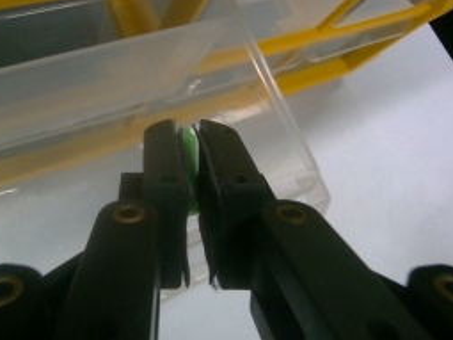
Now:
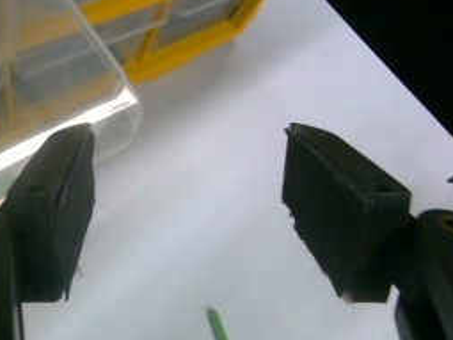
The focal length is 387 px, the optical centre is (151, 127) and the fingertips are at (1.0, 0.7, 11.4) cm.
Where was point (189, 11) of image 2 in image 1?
[319, 58]
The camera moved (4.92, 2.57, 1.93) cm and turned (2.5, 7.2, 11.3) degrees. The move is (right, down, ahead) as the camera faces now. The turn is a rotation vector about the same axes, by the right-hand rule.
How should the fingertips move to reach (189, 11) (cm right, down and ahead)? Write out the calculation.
Same point in image 1: (319, 58)
Lens distortion: small
Corrected for the turn = (319, 58) rotated by (-2.5, -7.2, -11.3) degrees = (249, 52)
Parallax in x = 249 - 189 = 60 px
Pixels from centre = 249 - 151 = 98 px
Depth = (focal length × move right - pixels from centre × move ahead) / parallax = (387 × 4.92 - 98 × 1.93) / 60 = (1904.04 - 189.14) / 60 = 1714.9 / 60 = 28.6 cm
Right of the camera = (x - centre x) × depth / focal length = (189 - 151) × 28.6 / 387 = 2.8 cm
Down from the camera = (y - centre y) × depth / focal length = (11 - 127) × 28.6 / 387 = -8.6 cm
From the fingertips = (right, down, depth) - fingertips = (2.8, -8.6, 28.6) - (1.0, 0.7, 11.4) = (1.8, -9.3, 17.2) cm
Is that point where the fingertips would close? no
